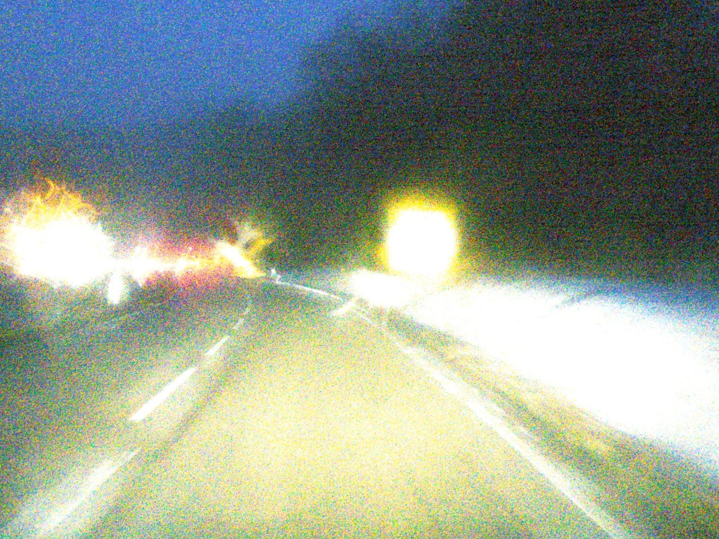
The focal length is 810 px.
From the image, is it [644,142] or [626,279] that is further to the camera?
[644,142]

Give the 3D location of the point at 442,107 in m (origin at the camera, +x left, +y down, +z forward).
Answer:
(-2.72, -5.05, 26.73)

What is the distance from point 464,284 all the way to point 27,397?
19.1 metres

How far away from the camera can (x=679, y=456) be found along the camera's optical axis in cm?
665

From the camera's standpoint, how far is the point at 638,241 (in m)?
16.6

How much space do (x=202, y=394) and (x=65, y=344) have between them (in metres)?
6.73

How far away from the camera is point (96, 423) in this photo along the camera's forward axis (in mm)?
8053

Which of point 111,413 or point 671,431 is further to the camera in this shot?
point 111,413

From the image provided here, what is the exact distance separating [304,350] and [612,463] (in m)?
9.44

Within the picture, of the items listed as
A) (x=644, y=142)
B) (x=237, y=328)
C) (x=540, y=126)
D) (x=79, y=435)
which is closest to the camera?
(x=79, y=435)

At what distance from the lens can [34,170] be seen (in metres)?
57.1

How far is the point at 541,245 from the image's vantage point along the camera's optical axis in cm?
2487

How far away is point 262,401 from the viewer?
368 inches

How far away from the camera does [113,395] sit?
953 centimetres

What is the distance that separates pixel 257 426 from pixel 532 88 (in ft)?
54.9

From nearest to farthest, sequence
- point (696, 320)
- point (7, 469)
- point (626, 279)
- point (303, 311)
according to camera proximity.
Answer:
point (7, 469), point (696, 320), point (626, 279), point (303, 311)

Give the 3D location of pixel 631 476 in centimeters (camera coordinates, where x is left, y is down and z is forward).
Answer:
(-189, 137, 572)

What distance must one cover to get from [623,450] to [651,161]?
11614mm

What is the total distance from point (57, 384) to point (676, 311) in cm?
825

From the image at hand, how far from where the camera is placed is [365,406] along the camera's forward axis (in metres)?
8.98

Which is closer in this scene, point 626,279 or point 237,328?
point 626,279

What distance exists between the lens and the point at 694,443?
695cm

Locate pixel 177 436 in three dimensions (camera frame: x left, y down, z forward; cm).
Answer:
(166, 145, 737)
